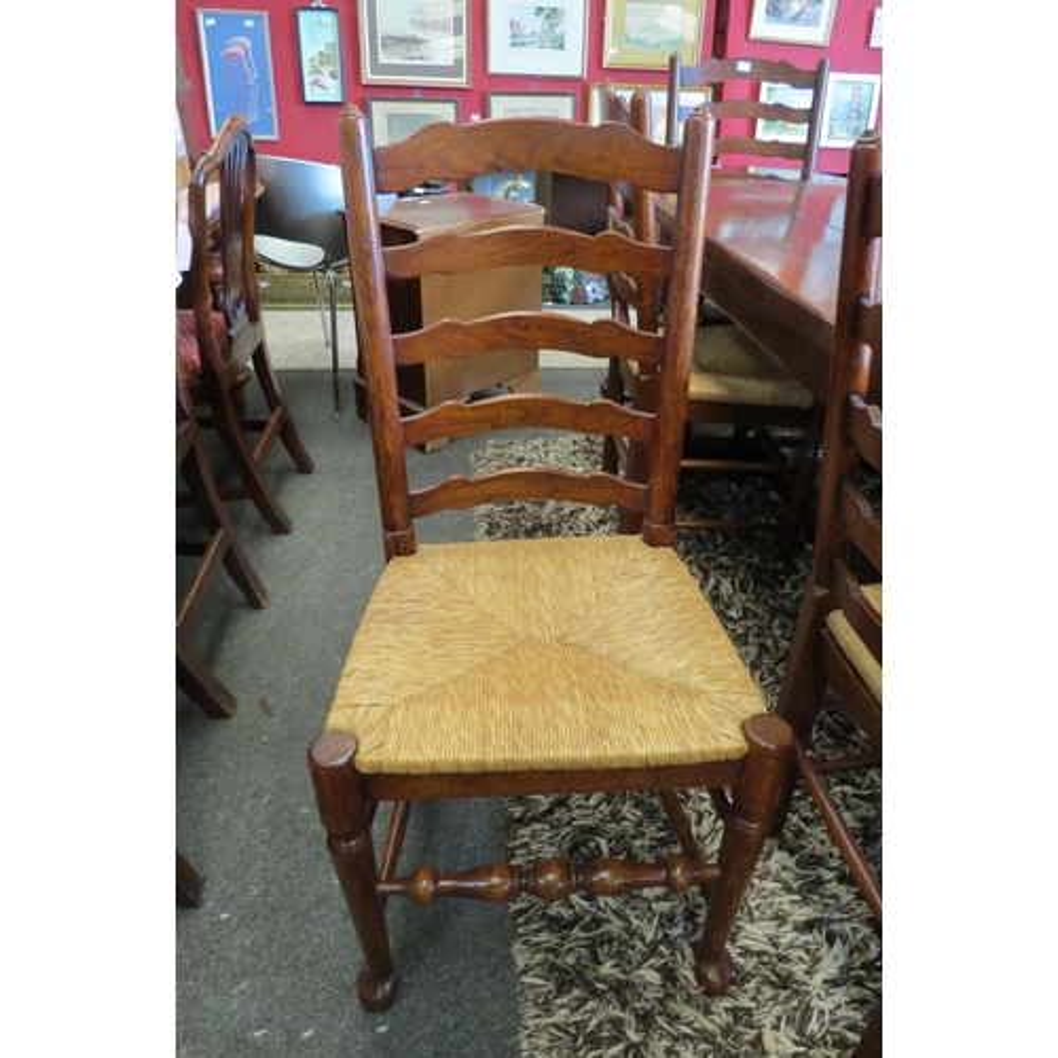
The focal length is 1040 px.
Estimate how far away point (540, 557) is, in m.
1.277
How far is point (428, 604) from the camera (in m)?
1.185
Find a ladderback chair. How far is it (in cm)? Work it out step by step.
Pixel: (847, 538)
Endpoints: (860, 1052), (872, 132)
Size in pixels = √((872 - 860)² + (1052 - 132)²) = 920 px
Real size ≈ 96.9 cm
Distance = focal length · real size / size in pixels = 1040 · 96.9 / 920 = 109.5 cm
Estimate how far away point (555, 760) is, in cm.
98.4
